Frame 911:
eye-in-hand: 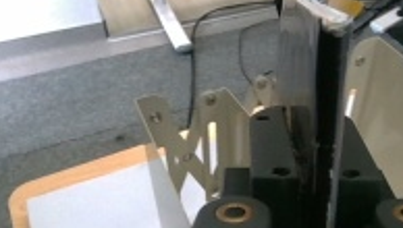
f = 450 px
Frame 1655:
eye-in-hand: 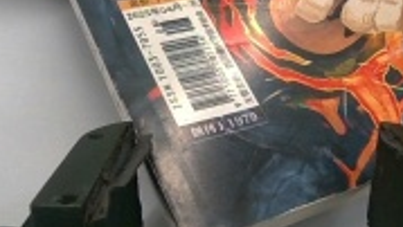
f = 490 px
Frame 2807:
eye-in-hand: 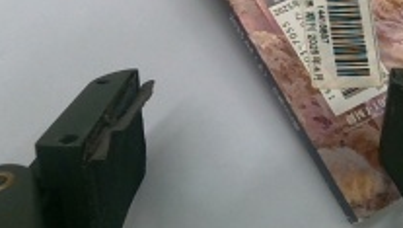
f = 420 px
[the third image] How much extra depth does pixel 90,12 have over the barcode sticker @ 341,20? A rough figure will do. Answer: 3 centimetres
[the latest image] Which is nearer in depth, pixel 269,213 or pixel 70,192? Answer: pixel 70,192
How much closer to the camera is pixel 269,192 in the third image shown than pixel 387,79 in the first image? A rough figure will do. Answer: 27 centimetres
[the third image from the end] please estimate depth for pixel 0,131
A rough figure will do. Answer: 152 centimetres
